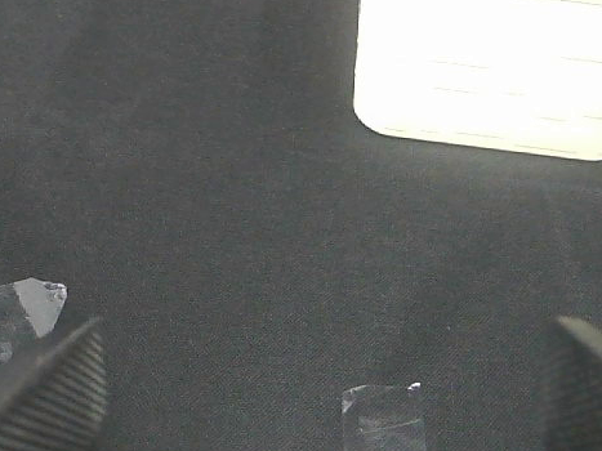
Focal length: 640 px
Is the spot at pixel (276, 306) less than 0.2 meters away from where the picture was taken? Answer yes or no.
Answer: No
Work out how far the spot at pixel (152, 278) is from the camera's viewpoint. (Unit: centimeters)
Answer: Its depth is about 40.9 centimeters.
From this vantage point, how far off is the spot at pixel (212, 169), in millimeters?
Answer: I'd estimate 466 millimeters.
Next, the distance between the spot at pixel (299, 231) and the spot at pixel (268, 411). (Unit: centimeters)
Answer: They're about 12.5 centimeters apart.
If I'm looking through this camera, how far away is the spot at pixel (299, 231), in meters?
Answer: 0.439 meters, roughly.
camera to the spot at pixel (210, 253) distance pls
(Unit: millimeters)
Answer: The depth is 424 millimeters.
